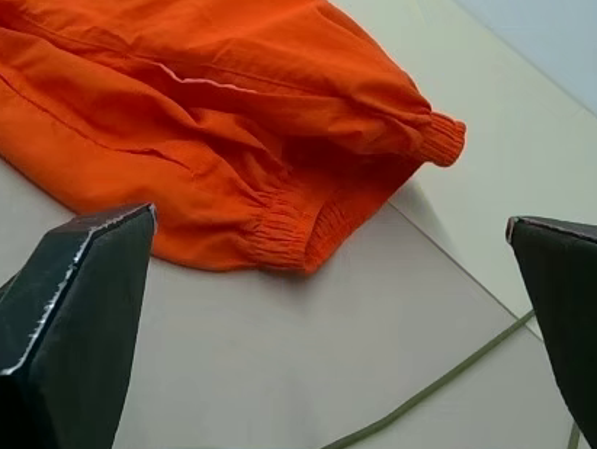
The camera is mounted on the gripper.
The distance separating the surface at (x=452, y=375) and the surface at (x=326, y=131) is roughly 15 cm.
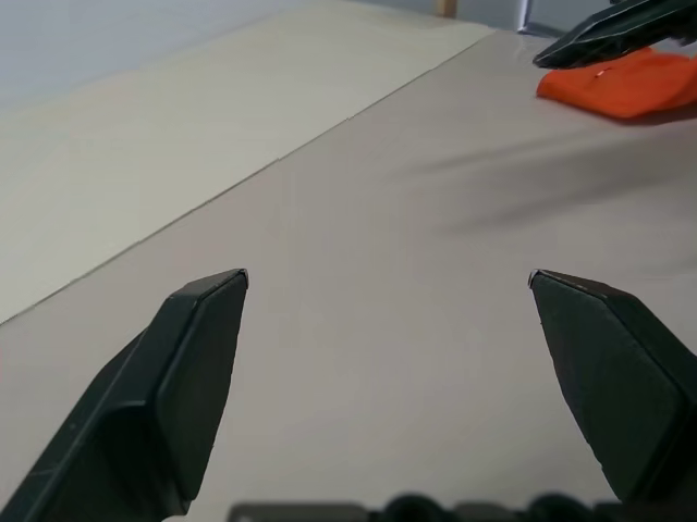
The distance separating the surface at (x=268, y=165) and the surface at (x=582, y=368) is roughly 35 cm.
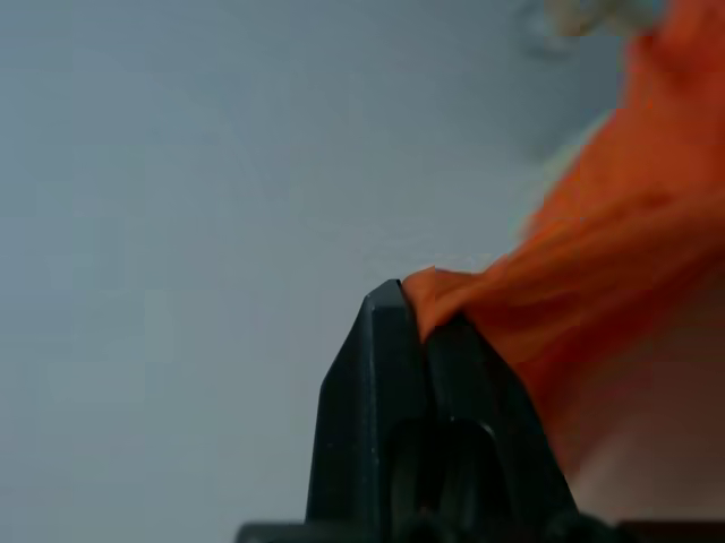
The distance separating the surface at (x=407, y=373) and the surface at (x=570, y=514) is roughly 3 cm.
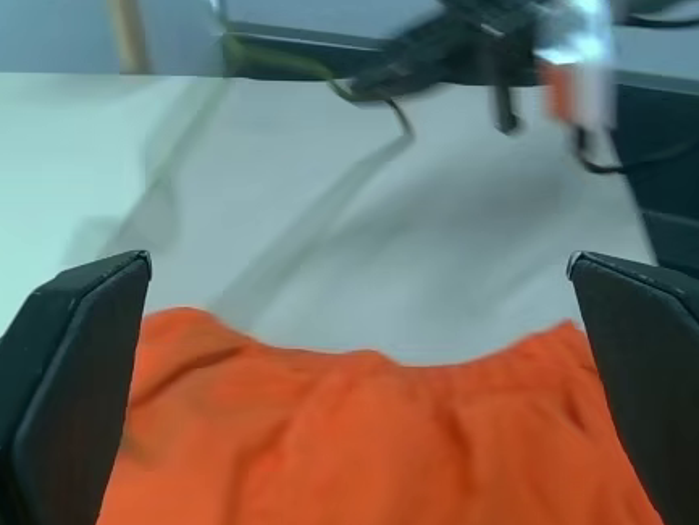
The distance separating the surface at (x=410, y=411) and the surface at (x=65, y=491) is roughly 25 cm.
